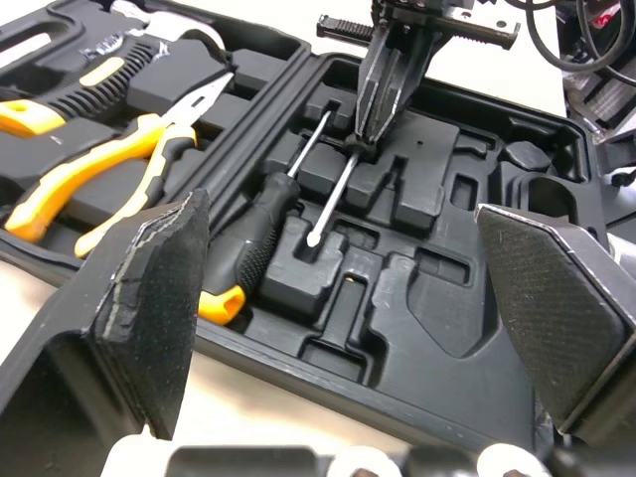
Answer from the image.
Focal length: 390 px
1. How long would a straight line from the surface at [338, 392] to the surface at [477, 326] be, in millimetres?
79
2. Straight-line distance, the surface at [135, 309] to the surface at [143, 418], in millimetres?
20
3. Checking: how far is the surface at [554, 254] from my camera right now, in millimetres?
70
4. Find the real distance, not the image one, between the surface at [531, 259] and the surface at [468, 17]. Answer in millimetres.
188
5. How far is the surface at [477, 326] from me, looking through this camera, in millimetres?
178
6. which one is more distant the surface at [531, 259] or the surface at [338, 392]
surface at [338, 392]
